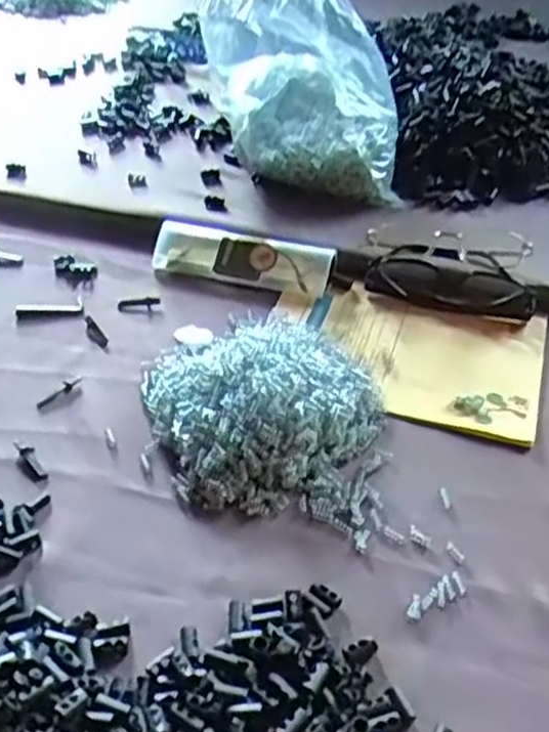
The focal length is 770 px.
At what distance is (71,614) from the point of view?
435mm

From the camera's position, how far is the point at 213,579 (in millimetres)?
456

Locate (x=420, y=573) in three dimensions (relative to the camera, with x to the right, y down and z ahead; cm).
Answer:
(8.6, 12.2, 45.9)

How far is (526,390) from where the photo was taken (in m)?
0.561

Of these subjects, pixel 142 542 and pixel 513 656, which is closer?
pixel 513 656

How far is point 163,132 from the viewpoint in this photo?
833mm

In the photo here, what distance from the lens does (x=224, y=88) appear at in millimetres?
782

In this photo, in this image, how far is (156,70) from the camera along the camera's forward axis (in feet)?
3.145

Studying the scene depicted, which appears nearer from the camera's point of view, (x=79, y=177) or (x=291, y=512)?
(x=291, y=512)

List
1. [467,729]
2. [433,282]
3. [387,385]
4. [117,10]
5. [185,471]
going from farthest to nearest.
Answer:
[117,10] → [433,282] → [387,385] → [185,471] → [467,729]

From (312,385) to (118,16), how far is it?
0.829 meters

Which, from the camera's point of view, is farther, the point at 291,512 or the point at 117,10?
the point at 117,10

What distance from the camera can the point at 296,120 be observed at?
2.413 ft

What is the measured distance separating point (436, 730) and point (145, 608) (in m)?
0.166

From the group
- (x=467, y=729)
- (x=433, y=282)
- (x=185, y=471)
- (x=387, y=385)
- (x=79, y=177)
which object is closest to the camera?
(x=467, y=729)

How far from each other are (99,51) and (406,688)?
894 mm

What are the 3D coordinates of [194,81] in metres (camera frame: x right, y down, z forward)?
(-0.098, -0.347, 0.935)

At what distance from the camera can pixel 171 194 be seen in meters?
0.741

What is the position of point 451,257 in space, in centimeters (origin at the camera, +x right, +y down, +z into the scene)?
(14.9, -9.1, 65.5)

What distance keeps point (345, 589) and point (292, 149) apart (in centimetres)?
42.8

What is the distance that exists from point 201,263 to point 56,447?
0.717 ft

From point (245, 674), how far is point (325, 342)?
0.255 meters

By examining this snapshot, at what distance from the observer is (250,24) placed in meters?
0.804
